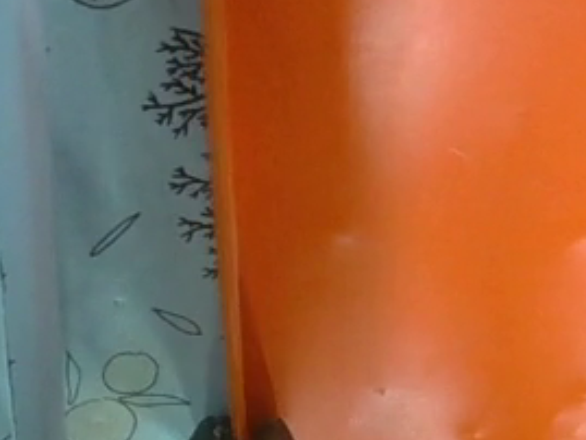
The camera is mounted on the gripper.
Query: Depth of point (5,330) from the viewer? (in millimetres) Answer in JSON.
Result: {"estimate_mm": 133}
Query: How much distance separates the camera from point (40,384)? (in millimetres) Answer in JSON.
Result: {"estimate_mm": 138}
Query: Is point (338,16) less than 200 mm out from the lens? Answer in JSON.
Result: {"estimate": true}
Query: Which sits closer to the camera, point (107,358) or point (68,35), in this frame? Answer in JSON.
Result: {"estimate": "point (68,35)"}
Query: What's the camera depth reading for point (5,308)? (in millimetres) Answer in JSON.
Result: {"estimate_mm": 132}
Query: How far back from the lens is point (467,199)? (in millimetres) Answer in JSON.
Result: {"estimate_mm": 135}
